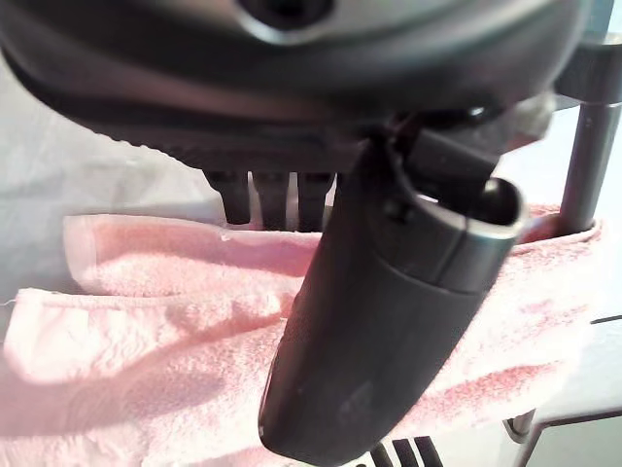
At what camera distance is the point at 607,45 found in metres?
0.07

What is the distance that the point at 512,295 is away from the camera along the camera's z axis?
0.13m

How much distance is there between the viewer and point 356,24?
4.0 cm

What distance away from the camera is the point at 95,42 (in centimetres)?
4.3

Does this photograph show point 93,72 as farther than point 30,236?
No

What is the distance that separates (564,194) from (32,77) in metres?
0.16

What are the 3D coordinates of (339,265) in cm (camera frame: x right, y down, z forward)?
(0.6, 0.5, 6.2)

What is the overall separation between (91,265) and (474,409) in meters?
0.23

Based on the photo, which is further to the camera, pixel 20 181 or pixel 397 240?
pixel 20 181

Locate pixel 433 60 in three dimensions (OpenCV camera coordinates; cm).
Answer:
(1.7, -2.6, 4.1)

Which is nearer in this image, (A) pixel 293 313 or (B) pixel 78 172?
(A) pixel 293 313

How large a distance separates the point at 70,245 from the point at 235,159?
154 mm

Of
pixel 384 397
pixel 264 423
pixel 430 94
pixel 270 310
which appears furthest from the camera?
pixel 270 310

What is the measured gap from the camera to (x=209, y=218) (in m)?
0.17

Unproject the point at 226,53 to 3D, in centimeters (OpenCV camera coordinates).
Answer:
(-1.2, -2.7, 4.2)

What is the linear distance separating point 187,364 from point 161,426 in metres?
0.03

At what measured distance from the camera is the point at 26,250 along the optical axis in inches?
7.05

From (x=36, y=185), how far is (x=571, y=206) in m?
0.26

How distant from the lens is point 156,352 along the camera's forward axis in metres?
0.16

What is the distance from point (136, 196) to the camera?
0.559ft

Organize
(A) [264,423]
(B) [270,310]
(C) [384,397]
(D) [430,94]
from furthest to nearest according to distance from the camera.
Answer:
(B) [270,310] > (A) [264,423] > (C) [384,397] > (D) [430,94]

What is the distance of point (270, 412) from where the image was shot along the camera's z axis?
0.290ft

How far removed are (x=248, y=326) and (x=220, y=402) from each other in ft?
0.12
